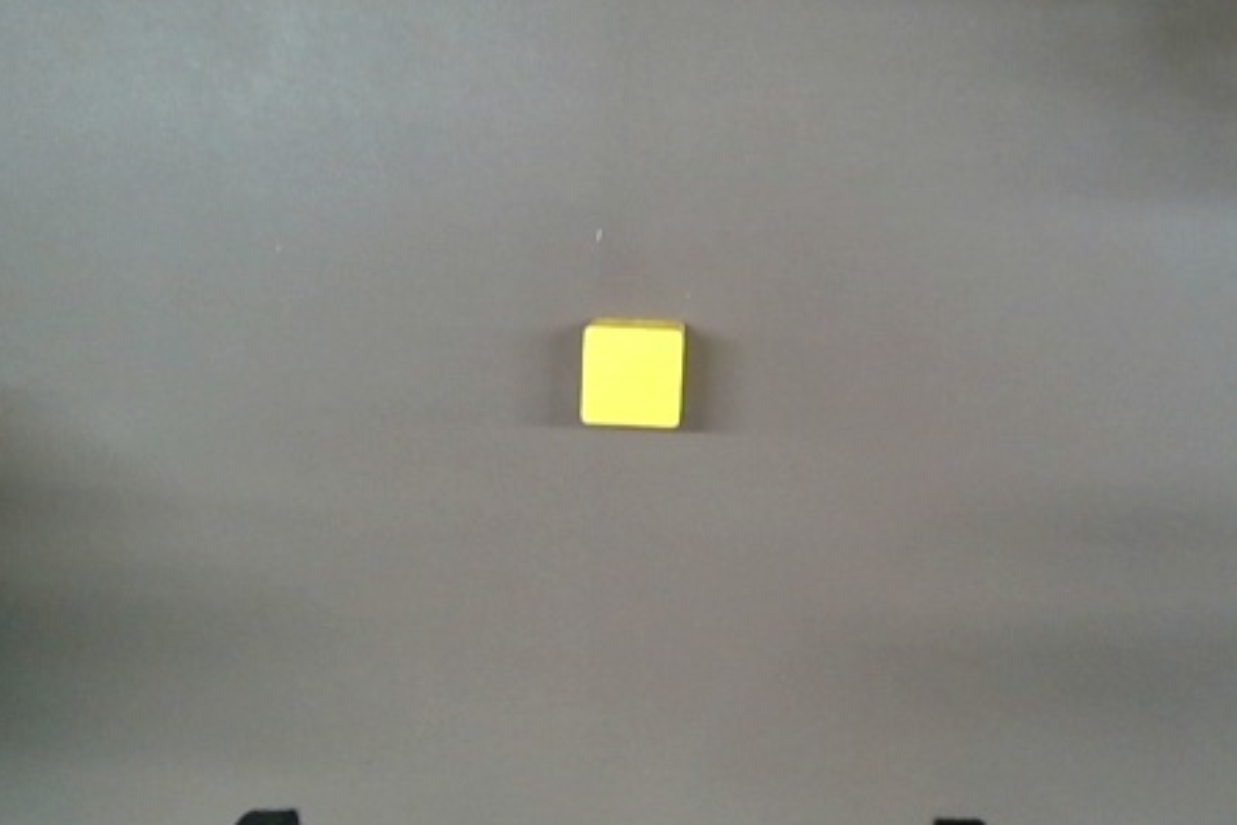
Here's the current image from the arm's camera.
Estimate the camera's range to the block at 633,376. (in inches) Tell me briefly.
The camera sees the block at 633,376 at a depth of 21.1 inches.
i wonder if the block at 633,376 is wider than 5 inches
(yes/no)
No.
